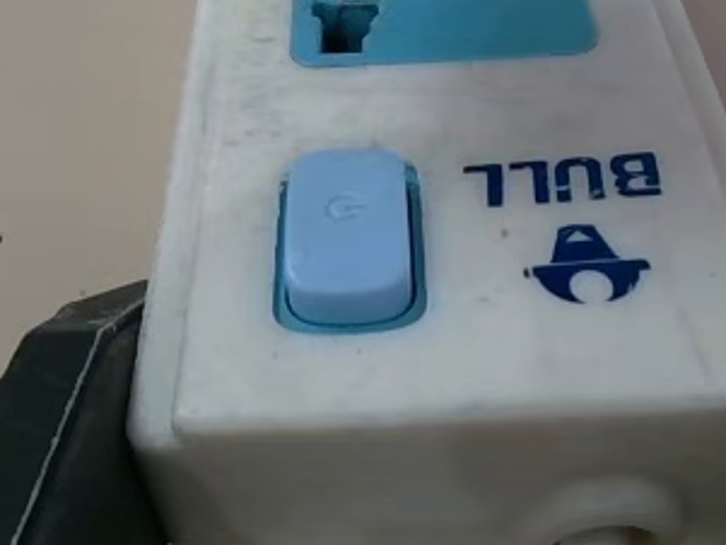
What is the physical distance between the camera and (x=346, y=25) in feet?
0.33

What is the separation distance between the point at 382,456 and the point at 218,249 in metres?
0.02

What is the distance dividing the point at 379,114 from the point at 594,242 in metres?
0.02

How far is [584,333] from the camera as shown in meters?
0.07

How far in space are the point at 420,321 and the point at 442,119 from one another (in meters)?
0.02

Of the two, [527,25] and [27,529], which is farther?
[527,25]

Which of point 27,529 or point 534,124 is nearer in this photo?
point 27,529

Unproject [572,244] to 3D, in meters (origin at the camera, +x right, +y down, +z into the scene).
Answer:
(0.017, -0.002, 0.078)

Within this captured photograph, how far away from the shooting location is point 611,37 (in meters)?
0.10

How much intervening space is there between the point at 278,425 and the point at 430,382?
12mm

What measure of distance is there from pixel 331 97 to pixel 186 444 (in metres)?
0.04

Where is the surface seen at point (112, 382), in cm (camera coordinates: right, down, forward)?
(-1.9, 0.8, 7.4)

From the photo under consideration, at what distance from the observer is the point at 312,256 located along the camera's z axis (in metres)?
0.08

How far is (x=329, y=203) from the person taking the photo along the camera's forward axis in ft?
0.26

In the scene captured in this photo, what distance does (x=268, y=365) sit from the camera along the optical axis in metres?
0.07

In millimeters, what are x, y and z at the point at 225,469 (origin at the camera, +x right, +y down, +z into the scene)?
(-11, 15, 74)

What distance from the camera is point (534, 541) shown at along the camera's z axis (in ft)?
0.27

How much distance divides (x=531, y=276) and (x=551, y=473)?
0.051 feet

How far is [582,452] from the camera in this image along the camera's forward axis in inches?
2.87

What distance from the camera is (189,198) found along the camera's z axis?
3.34 inches
